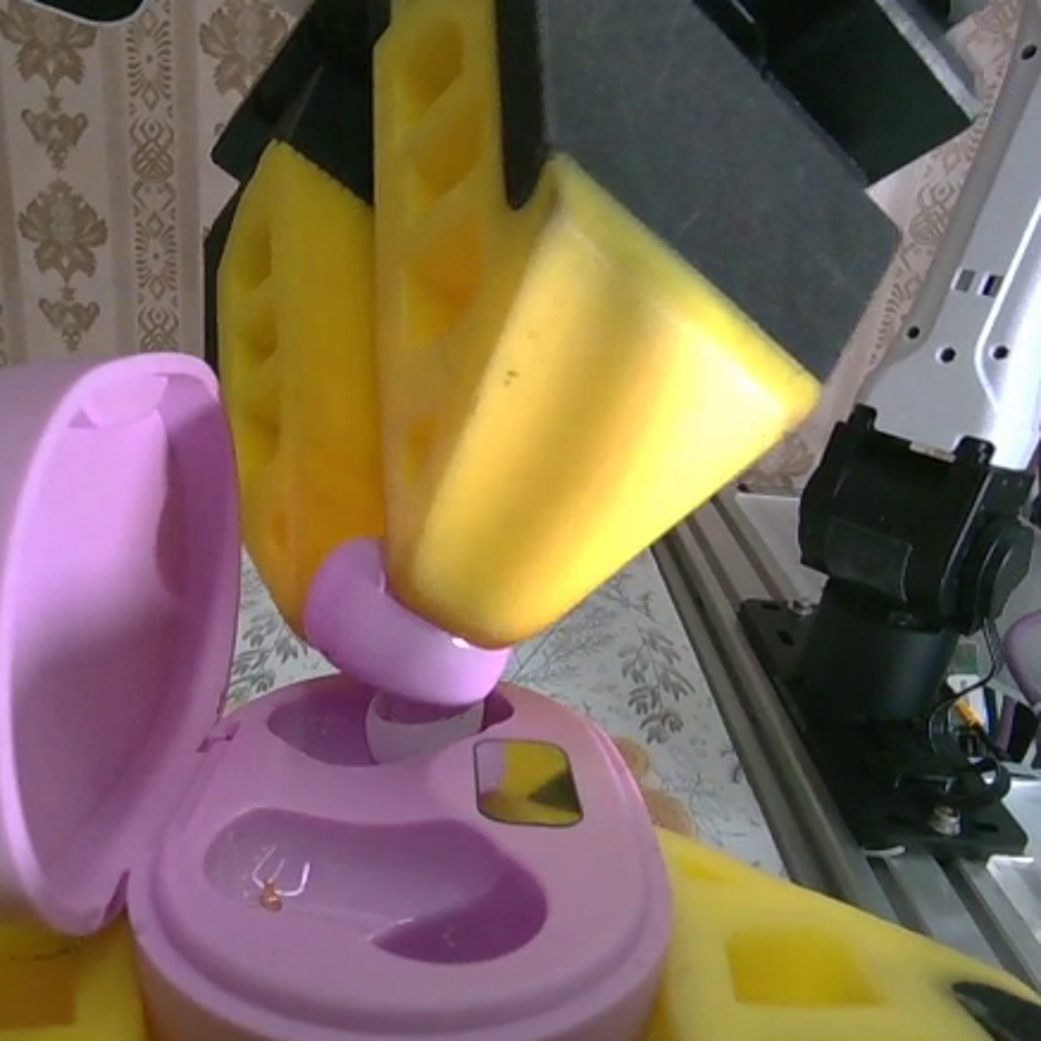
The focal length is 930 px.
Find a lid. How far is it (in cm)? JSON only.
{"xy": [58, 582], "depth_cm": 7.2}
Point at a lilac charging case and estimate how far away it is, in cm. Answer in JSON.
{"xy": [360, 944], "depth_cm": 5.7}
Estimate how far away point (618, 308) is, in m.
0.074
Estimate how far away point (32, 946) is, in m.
0.067
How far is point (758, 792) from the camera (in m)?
0.414
